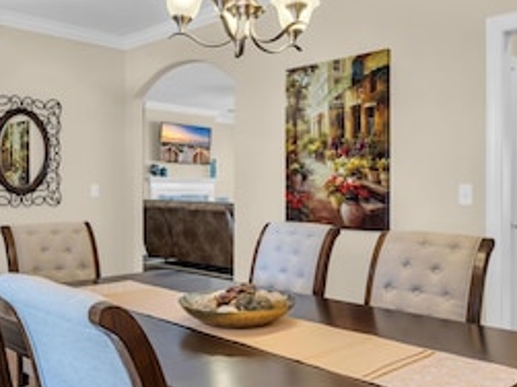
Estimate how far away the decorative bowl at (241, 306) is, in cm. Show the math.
Endpoints: (180, 306), (291, 306)
Real size ≈ 36.8 cm
Size in pixels = 291 − 180 = 111 px
Focal length ≈ 570 px
Depth = focal length × real size ÷ size in pixels = 570 × 36.8 ÷ 111 = 189.0 cm
